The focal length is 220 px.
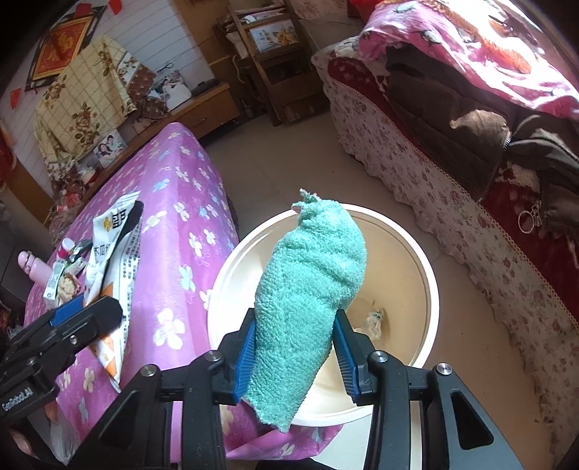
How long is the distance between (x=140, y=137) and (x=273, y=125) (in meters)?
0.941

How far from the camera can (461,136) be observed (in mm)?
239

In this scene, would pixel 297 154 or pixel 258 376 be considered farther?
pixel 297 154

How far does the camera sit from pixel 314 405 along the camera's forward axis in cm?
20.3

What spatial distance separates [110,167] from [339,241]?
169.9cm

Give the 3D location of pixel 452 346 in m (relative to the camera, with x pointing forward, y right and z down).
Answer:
(0.420, 0.404, 0.232)

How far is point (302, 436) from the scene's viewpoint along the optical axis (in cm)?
20.4

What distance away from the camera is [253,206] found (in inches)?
35.25

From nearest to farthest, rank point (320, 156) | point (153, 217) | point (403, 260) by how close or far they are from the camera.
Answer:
point (403, 260), point (153, 217), point (320, 156)

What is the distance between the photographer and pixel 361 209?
267 mm

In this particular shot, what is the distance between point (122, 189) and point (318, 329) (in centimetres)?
59.3

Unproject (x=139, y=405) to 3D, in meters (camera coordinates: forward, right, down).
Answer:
(0.044, -0.047, 0.046)

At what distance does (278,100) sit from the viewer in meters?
1.061

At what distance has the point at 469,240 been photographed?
1.277 feet

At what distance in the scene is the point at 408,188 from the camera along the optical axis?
1.821ft

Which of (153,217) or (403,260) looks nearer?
(403,260)

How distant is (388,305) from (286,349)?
13.13 inches

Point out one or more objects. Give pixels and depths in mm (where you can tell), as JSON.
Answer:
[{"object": "small carton", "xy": [54, 282]}, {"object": "pink bottle", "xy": [34, 269]}, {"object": "green terry cloth", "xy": [311, 286], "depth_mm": 101}, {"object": "sofa", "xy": [416, 170], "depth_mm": 449}, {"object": "crumpled white scrap", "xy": [375, 320], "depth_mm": 396}, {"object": "cream round bin", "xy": [427, 289], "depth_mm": 197}]
